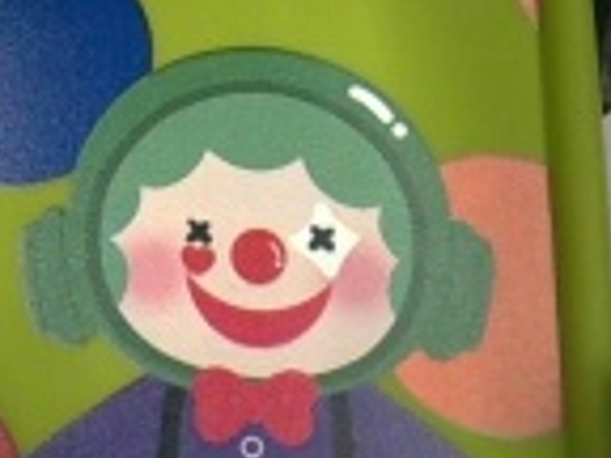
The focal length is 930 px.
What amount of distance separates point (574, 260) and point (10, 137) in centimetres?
5.4

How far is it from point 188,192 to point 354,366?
22mm

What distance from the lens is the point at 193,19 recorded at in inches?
3.66

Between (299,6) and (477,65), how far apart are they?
0.060ft

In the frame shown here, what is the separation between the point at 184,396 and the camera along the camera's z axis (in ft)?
0.27

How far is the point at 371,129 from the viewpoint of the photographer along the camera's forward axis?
0.300 ft

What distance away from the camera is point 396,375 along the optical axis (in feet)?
0.28

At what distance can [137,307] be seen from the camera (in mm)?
83

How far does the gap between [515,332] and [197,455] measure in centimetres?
3.1

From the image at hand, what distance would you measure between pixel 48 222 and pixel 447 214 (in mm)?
37

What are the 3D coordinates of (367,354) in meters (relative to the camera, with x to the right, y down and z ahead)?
(0.005, 0.011, 0.085)

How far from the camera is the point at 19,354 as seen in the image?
0.08m

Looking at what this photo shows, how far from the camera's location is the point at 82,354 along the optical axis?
0.264 ft

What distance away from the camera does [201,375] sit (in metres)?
0.08

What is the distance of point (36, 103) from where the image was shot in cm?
8.8

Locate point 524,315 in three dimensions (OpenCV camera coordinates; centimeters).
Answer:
(1.9, 0.8, 8.8)

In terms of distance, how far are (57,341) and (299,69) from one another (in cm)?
3.5

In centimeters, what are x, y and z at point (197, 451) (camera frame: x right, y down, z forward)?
(-1.0, 2.0, 7.9)
